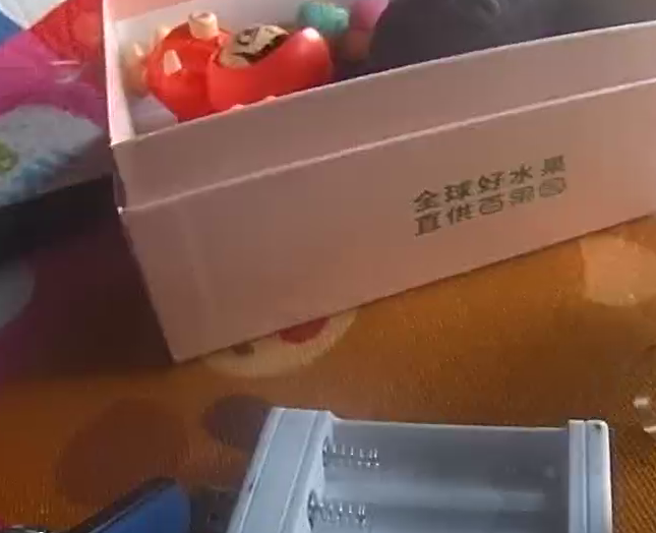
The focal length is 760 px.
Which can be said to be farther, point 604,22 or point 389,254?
point 604,22

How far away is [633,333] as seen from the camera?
0.646 ft

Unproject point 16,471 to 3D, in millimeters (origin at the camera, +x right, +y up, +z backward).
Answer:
(-87, -54, -191)

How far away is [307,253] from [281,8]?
19.3 centimetres

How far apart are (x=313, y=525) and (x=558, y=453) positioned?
52mm

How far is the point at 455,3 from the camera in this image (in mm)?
252

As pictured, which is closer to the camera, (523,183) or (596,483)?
(596,483)

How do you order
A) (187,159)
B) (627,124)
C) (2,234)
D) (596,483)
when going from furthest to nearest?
1. (2,234)
2. (627,124)
3. (187,159)
4. (596,483)

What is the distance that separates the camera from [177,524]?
12.8 cm

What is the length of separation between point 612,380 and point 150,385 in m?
0.13

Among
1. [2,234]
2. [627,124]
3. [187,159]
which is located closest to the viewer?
[187,159]

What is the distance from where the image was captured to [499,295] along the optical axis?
219 millimetres

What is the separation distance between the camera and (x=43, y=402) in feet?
0.70

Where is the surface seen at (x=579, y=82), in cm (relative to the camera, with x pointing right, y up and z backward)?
(7.1, 5.3, -20.5)

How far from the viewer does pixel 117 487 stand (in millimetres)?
182

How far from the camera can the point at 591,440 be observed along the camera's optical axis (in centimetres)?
14.6

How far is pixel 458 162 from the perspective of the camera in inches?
8.08

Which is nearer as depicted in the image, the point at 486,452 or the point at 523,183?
the point at 486,452

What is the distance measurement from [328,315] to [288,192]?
0.141 ft

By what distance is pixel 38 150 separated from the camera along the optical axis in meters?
0.35

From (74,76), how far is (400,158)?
9.89 inches

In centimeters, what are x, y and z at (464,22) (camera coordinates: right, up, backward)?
(4.6, 8.6, -25.4)

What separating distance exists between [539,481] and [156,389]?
112 mm
